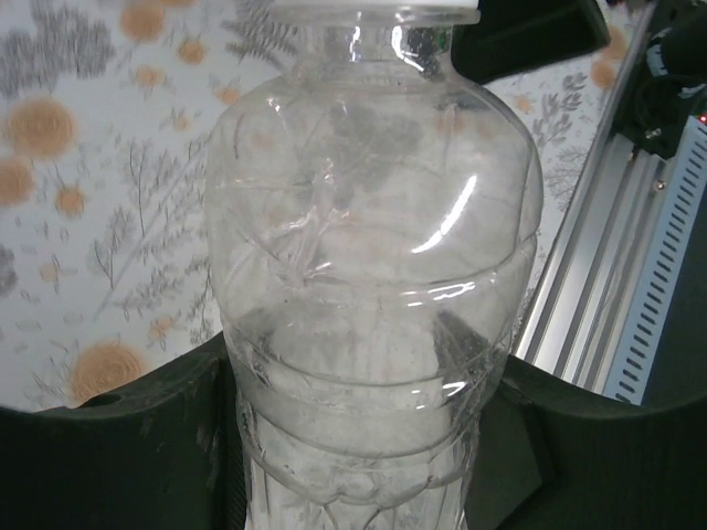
Between the spot at (544, 242) and the spot at (23, 347), the lens is nearest to the spot at (23, 347).
Between the spot at (267, 419) and the spot at (590, 95), the lens is nearest to the spot at (267, 419).
Between the spot at (167, 435) and the spot at (165, 192), the lens is nearest to the spot at (167, 435).
The spot at (165, 192) lies at a distance from the spot at (238, 87) of about 98 millimetres.
